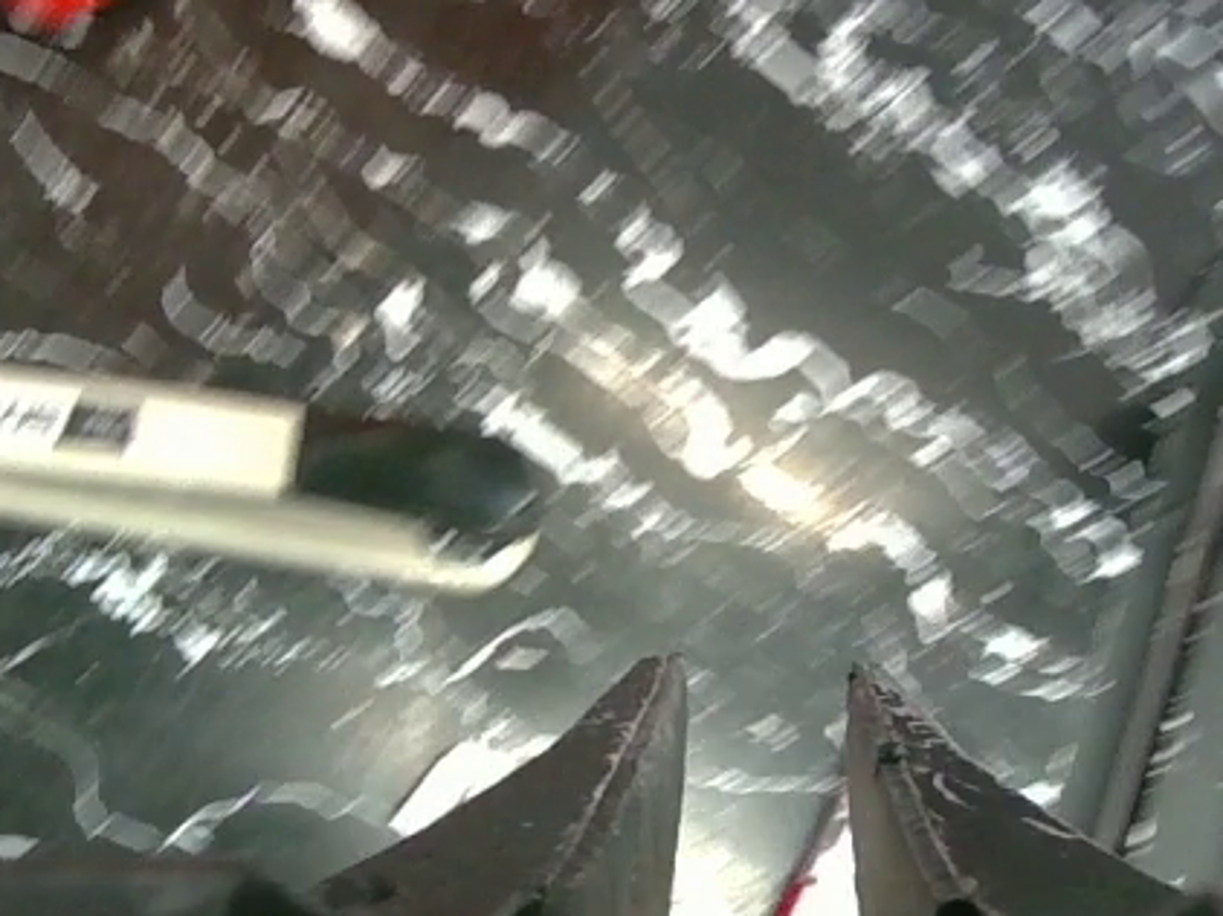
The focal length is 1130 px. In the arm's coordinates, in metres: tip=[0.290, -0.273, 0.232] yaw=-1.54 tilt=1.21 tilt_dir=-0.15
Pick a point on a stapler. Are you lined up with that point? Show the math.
Stapler: at (221, 473)
Where the gripper would land if lowered straight down: (448, 803)
Gap right in the picture ≈ -0.073 m
Gap up in the picture ≈ 0.073 m
Picture right, in the arm's axes = (cos(yaw), sin(yaw)) = (cos(-1.54), sin(-1.54)) = (0.031, -1.000)
Picture up, in the arm's axes = (-sin(yaw), cos(yaw)) = (1.000, 0.031)
Move = gap right × picture right + gap up × picture up = -0.073 × (0.031, -1.000) + 0.073 × (1.000, 0.031) = (0.071, 0.075) m
Target = tip + move = (0.290, -0.273) + (0.071, 0.075) = (0.361, -0.198) m
Length of the move = √(0.071² + 0.075²) = 0.103 m
Lined up (within 0.02 m)? 0.103 ≥ 0.02, so no
